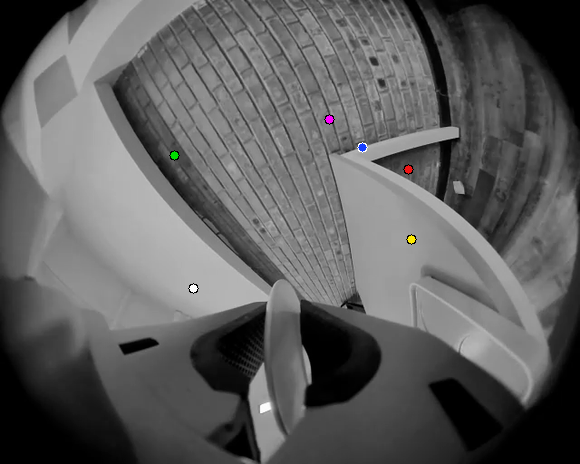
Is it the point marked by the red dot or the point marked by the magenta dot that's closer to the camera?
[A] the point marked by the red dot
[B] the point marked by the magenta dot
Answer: B
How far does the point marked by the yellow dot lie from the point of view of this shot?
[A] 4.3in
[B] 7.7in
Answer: B
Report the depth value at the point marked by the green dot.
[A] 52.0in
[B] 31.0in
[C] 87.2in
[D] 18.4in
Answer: D
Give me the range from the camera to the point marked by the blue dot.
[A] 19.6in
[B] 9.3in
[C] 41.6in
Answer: A
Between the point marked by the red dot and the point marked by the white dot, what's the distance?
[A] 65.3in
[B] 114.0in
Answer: A
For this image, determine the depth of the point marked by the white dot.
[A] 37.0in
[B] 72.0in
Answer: A
